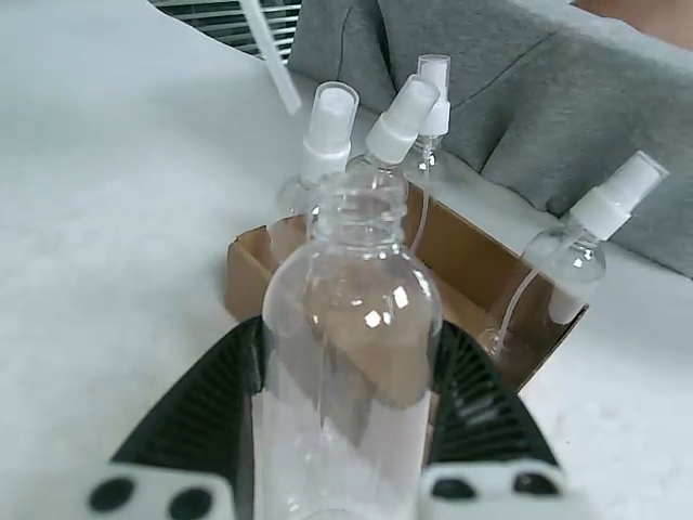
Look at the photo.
Q1. Would you say point (665, 212) lies more than 0.53 m from where the camera is? Yes or no?
A1. no

Q2. Kindly provide the distance between point (8, 64) and the open-necked bottle at (353, 358).
A2. approx 0.513 m

Q3. Find the distance between the open-necked bottle at (353, 358) and the camera.
A3. 0.123 m, roughly.

